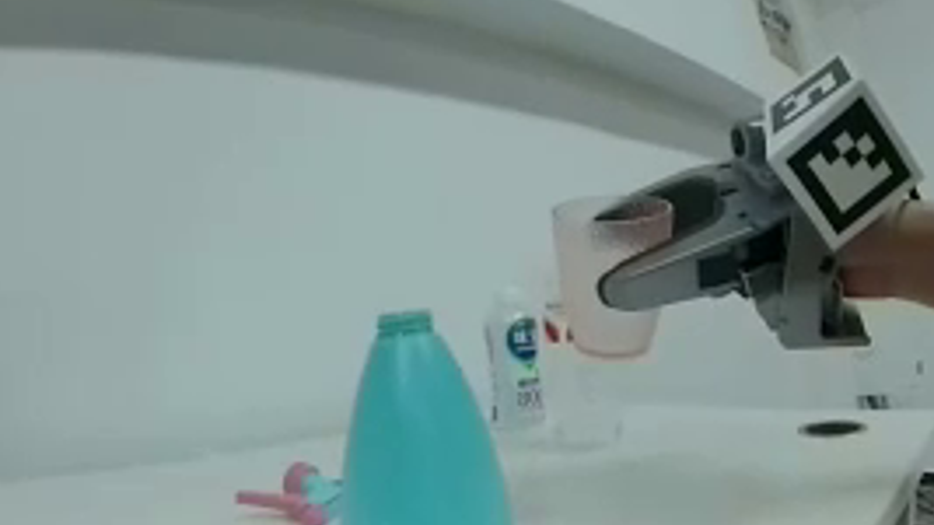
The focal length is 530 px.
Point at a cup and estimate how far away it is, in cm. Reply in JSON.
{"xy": [599, 229], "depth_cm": 29.5}
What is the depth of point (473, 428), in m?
0.20
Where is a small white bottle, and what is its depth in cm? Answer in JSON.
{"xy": [512, 330], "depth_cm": 58.2}
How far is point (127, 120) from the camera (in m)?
0.67
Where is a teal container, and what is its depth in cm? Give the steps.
Pixel: (428, 498)
Edge pixels: (348, 442), (491, 442)
Size in the image = 491 − 348 = 143 px
Physical size ≈ 5.6 cm
Depth = focal length × physical size ÷ size in the image = 530 × 5.6 ÷ 143 = 20.8 cm
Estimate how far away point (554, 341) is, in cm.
48.8
